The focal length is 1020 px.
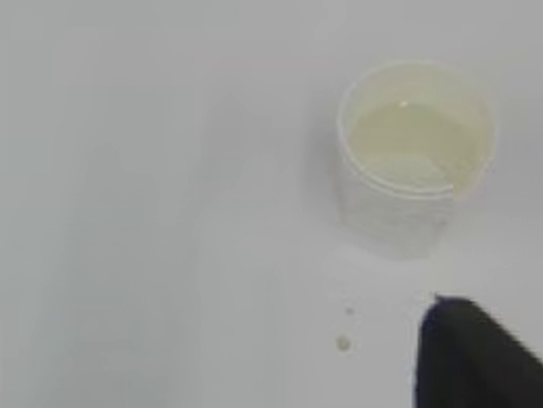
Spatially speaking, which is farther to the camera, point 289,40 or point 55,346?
point 289,40

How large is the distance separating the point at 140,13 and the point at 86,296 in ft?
0.628

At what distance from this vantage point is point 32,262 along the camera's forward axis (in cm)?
53.4

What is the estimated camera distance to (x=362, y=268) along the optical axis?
1.752ft

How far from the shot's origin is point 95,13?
0.623m

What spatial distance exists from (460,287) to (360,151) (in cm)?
8.3

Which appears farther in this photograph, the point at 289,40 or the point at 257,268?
the point at 289,40

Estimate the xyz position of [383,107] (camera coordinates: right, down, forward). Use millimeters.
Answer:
(55, -48, 510)

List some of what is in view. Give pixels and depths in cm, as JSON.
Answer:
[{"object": "paper cup", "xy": [416, 155], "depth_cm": 53.5}]

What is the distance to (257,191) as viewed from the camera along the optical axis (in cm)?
55.6

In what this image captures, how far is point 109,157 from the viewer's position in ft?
1.863

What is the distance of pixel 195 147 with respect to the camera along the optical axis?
1.874 ft

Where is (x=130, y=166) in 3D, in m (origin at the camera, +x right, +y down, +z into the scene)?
(-0.078, -0.021, 0.565)

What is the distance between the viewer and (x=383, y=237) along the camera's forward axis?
20.26 inches

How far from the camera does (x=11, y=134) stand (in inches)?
22.66

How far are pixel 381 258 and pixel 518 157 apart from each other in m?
0.098

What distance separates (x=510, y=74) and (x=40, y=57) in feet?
0.902
